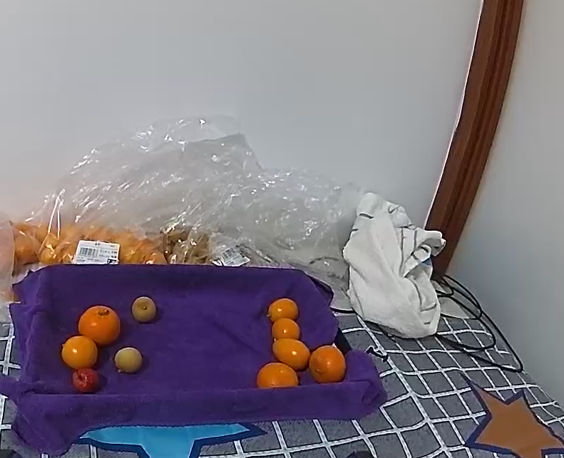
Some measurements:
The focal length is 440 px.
### Relative to the camera, is the spot at x=100, y=300 nearer than the spot at x=523, y=170? Yes or no?
Yes.

### Can you measure the purple towel at x=192, y=354 to the spot at x=300, y=280? (in inches)
7.5 inches.

### Can you tell how far the purple towel at x=192, y=354 is from the camera? (in inches)
17.0 inches.

### Would you say the spot at x=300, y=280 sits under 10 inches away from the camera? Yes or no?
No.

### Tell me: the spot at x=167, y=372 or the spot at x=370, y=227, which is nearer the camera?
The spot at x=167, y=372.

### Please tell me the depth of the spot at x=137, y=97 as seen from the camera. (in inches)
22.3 inches.

### I want to know how far the spot at x=167, y=372 is from the spot at x=463, y=97. (in inches)
28.5 inches.

### What's the depth of the spot at x=463, y=97 in this frame? (in inches)
30.5 inches.

